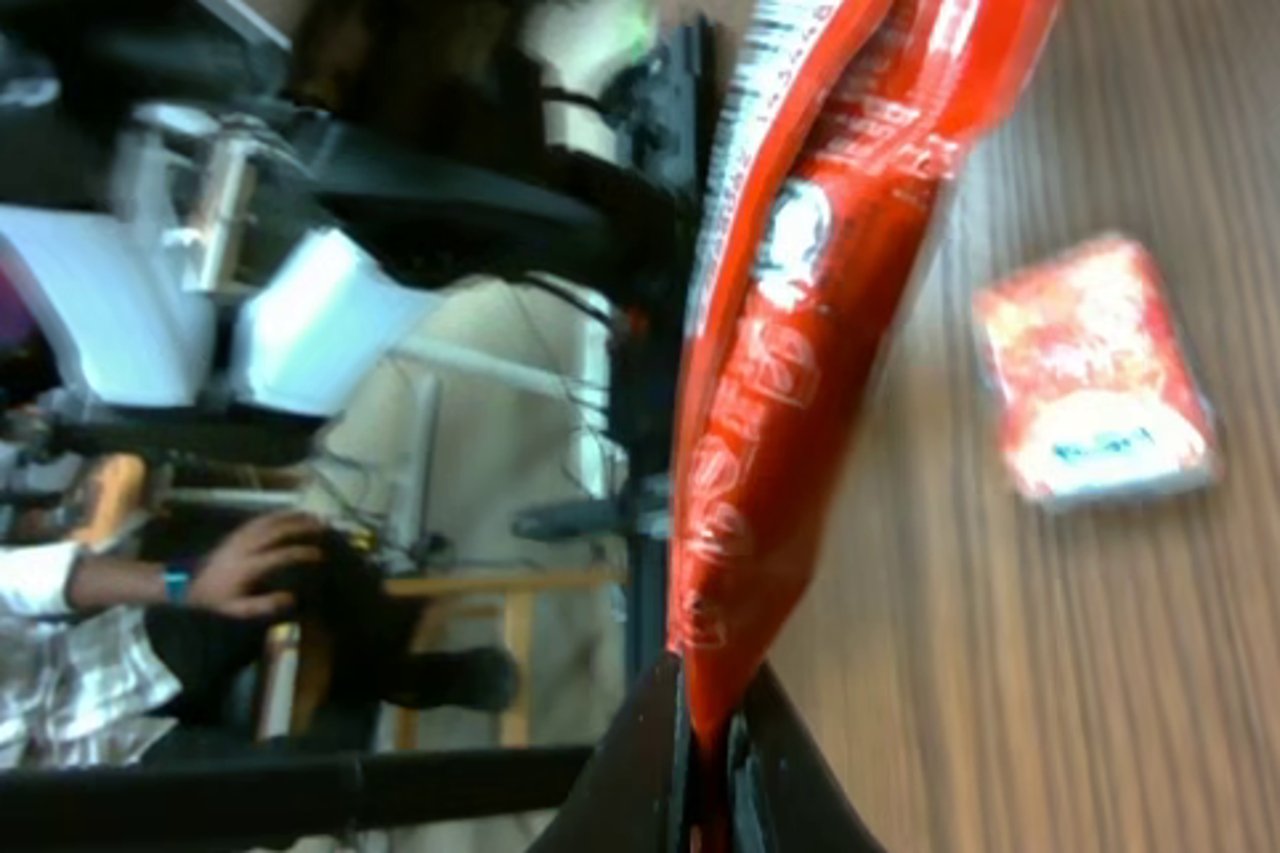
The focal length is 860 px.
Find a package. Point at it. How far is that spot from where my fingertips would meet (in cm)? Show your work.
Where the fingertips would meet: pixel (707, 691), depth ≈ 9.5 cm
Package: pixel (1108, 415), depth ≈ 24.8 cm
Ahead = object depth − fingertip depth = 24.8 − 9.5 = 15.3 cm
Right of the fingertips ≈ 11.6 cm
Down from the fingertips ≈ -2.3 cm
Straight-line distance = √(ahead² + right² + down²) = √(15.3² + 11.6² + (-2.3)²) = 19.3 cm
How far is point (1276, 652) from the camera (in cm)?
23.0
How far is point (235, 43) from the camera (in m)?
0.272
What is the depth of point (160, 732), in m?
1.051
